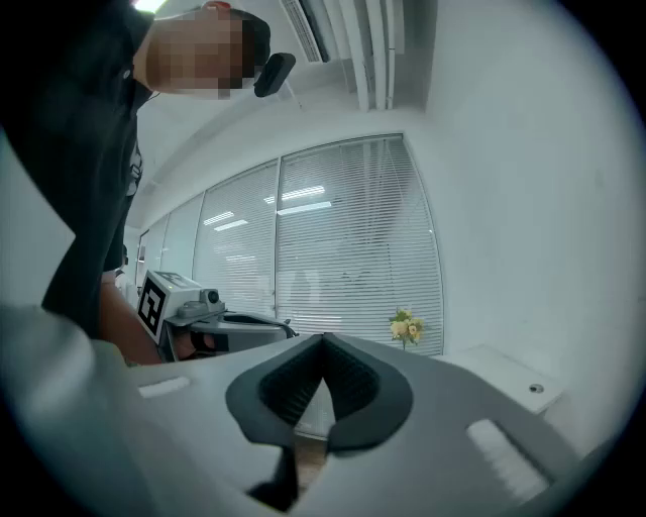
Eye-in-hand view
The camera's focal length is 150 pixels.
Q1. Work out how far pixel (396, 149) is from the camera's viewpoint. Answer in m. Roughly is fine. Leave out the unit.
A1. 1.00

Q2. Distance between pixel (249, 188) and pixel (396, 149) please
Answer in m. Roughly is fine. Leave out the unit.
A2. 1.33

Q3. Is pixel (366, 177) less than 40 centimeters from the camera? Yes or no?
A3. no

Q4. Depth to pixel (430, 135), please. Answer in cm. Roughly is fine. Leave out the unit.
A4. 90

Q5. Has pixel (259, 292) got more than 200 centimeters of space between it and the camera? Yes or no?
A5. no

